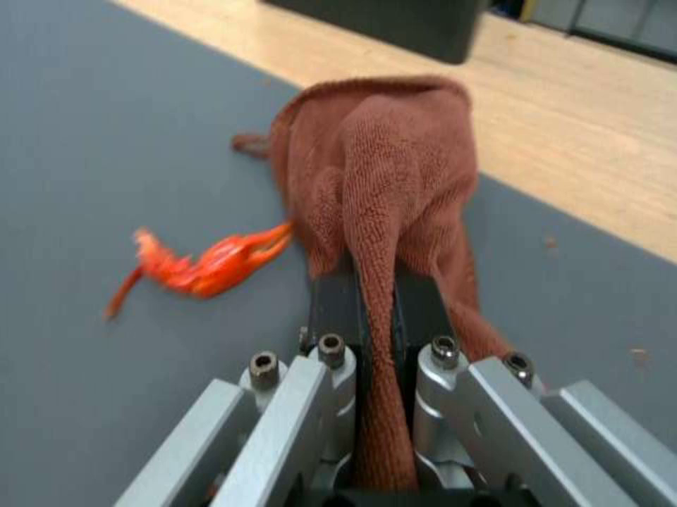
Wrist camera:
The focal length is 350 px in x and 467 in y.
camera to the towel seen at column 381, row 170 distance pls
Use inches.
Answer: ~5.2 in
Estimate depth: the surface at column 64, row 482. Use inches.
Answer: ~4.4 in
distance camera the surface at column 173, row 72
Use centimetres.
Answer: ~26.8 cm
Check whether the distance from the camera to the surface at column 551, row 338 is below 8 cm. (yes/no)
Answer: No
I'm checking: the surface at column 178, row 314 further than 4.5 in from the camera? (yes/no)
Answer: Yes
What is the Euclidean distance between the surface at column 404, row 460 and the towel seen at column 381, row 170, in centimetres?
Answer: ~7.8 cm
